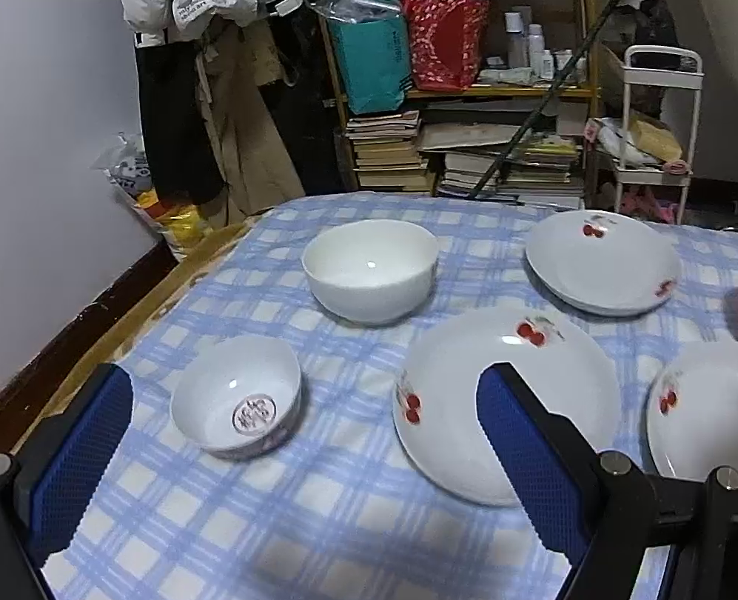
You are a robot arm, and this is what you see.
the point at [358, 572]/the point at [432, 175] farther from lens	The point at [432, 175]
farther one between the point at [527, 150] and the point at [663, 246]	The point at [527, 150]
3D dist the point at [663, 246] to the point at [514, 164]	30.9 inches
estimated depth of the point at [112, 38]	38.9 inches
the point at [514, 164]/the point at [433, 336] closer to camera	The point at [433, 336]
